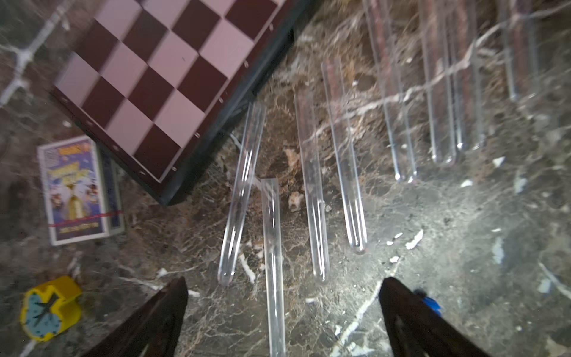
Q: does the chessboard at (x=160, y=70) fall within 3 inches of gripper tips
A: No
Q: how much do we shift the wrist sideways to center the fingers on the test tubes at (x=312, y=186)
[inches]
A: Right: 1.1 inches
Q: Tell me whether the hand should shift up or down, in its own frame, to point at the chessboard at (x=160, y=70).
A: Up
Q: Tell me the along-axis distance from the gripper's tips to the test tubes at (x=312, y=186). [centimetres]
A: Roughly 8.9 centimetres
